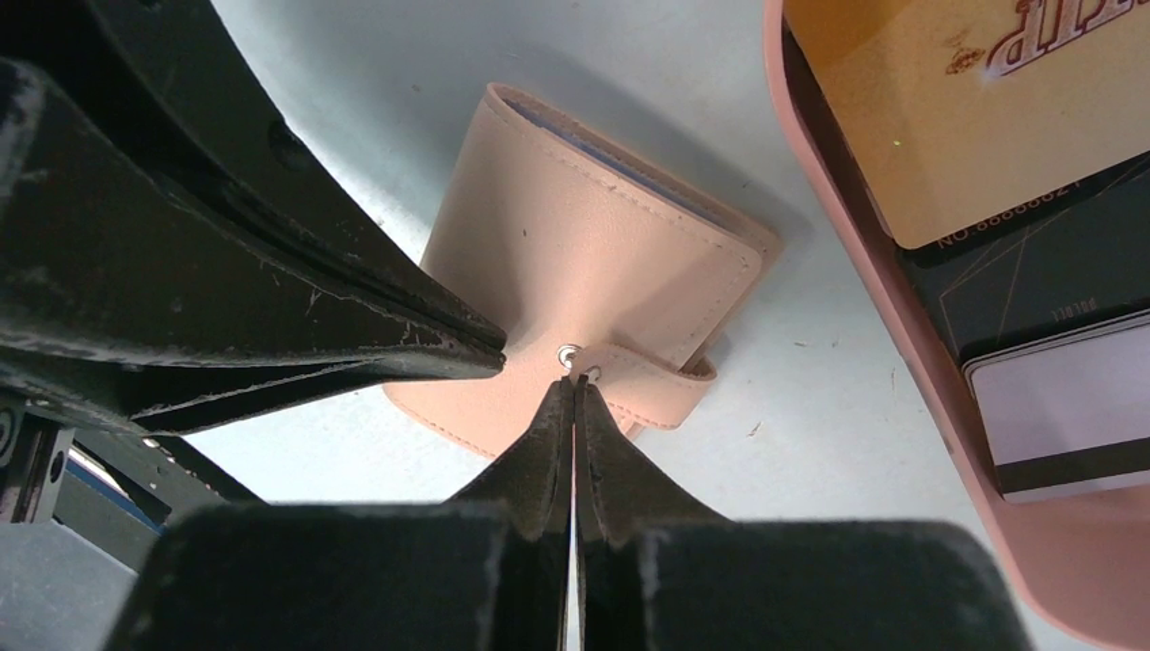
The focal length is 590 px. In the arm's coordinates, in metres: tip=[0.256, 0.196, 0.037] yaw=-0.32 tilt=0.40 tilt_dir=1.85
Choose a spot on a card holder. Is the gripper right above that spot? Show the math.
Card holder: pixel (597, 257)
Spot straight below the gripper: (594, 337)
Gap right in the picture ≈ 0.004 m
Gap up in the picture ≈ 0.036 m
Picture right, in the arm's axes = (cos(yaw), sin(yaw)) = (cos(-0.32), sin(-0.32)) = (0.949, -0.315)
Picture up, in the arm's axes = (-sin(yaw), cos(yaw)) = (0.315, 0.949)
Move = gap right · picture right + gap up · picture up = 0.004 · (0.949, -0.315) + 0.036 · (0.315, 0.949) = (0.015, 0.033) m
Target = tip + move = (0.256, 0.196) + (0.015, 0.033) = (0.271, 0.229) m
Length of the move = √(0.015² + 0.033²) = 0.036 m
Lined up (within 0.02 m)? 0.036 ≥ 0.02, so no
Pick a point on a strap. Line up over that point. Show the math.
Strap: pixel (652, 393)
Spot straight below the gripper: (594, 337)
Gap right in the picture ≈ 0.019 m
Gap up in the picture ≈ -0.001 m
Picture right, in the arm's axes = (cos(yaw), sin(yaw)) = (cos(-0.32), sin(-0.32)) = (0.949, -0.315)
Picture up, in the arm's axes = (-sin(yaw), cos(yaw)) = (0.315, 0.949)
Move = gap right · picture right + gap up · picture up = 0.019 · (0.949, -0.315) + (-0.001) · (0.315, 0.949) = (0.018, -0.007) m
Target = tip + move = (0.256, 0.196) + (0.018, -0.007) = (0.274, 0.189) m
Length of the move = √(0.018² + (-0.007)²) = 0.019 m
Lined up before the move (within 0.02 m)? 0.019 < 0.02, so yes
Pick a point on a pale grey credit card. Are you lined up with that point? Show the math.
Pale grey credit card: pixel (1059, 387)
Spot straight below the gripper: (594, 337)
Gap right in the picture ≈ 0.110 m
Gap up in the picture ≈ 0.014 m, ignoring height (the point only appears below the landing spot because of the viewpoint)
Picture right, in the arm's axes = (cos(yaw), sin(yaw)) = (cos(-0.32), sin(-0.32)) = (0.949, -0.315)
Picture up, in the arm's axes = (-sin(yaw), cos(yaw)) = (0.315, 0.949)
Move = gap right · picture right + gap up · picture up = 0.110 · (0.949, -0.315) + 0.014 · (0.315, 0.949) = (0.109, -0.021) m
Target = tip + move = (0.256, 0.196) + (0.109, -0.021) = (0.365, 0.175) m
Length of the move = √(0.109² + (-0.021)²) = 0.111 m
Lined up (within 0.02 m)? 0.111 ≥ 0.02, so no
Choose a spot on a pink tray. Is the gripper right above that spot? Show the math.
Pink tray: pixel (1072, 541)
Spot straight below the gripper: (594, 337)
Gap right in the picture ≈ 0.130 m
Gap up in the picture ≈ -0.032 m
Picture right, in the arm's axes = (cos(yaw), sin(yaw)) = (cos(-0.32), sin(-0.32)) = (0.949, -0.315)
Picture up, in the arm's axes = (-sin(yaw), cos(yaw)) = (0.315, 0.949)
Move = gap right · picture right + gap up · picture up = 0.130 · (0.949, -0.315) + (-0.032) · (0.315, 0.949) = (0.113, -0.071) m
Target = tip + move = (0.256, 0.196) + (0.113, -0.071) = (0.369, 0.125) m
Length of the move = √(0.113² + (-0.071)²) = 0.133 m
Lined up (within 0.02 m)? 0.133 ≥ 0.02, so no
